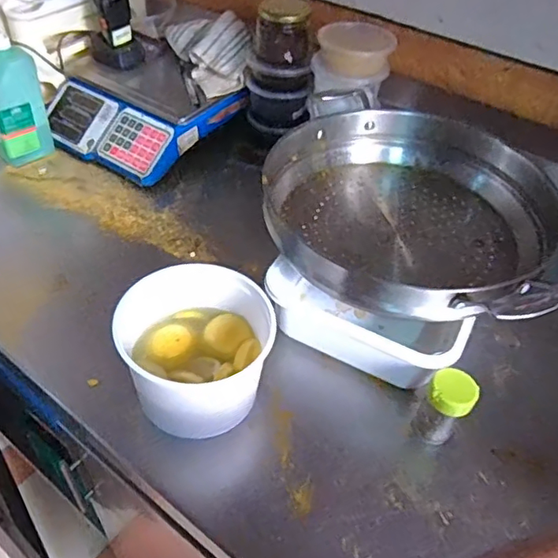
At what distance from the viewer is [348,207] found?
739mm

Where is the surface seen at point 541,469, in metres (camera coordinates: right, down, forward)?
(0.284, 0.209, 0.608)

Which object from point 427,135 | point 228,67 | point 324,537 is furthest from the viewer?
point 228,67

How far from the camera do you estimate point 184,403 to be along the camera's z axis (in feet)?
1.793

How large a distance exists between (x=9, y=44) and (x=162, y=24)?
30.1 centimetres

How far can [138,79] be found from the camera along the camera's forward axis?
0.960 metres

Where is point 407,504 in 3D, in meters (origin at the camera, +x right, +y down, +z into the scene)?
(0.126, 0.229, 0.552)

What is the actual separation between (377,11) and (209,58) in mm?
280

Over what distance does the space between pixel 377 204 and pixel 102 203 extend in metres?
0.431

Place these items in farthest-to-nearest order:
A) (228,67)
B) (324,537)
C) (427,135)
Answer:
(228,67)
(427,135)
(324,537)

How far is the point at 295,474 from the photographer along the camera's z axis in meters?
0.561

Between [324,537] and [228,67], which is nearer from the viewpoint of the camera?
[324,537]

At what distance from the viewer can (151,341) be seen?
59.0cm

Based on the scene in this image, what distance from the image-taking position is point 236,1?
1.008 meters

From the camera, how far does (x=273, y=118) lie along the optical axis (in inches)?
36.15

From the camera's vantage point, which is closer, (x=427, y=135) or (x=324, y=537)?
(x=324, y=537)

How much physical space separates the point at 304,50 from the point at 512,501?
688 mm

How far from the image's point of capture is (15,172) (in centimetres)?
85.9

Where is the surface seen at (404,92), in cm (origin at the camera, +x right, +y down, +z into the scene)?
(20.4, -31.1, 92.4)

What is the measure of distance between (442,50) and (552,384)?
0.509 m

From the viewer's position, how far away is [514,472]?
0.600 metres

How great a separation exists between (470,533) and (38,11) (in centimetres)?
98.7
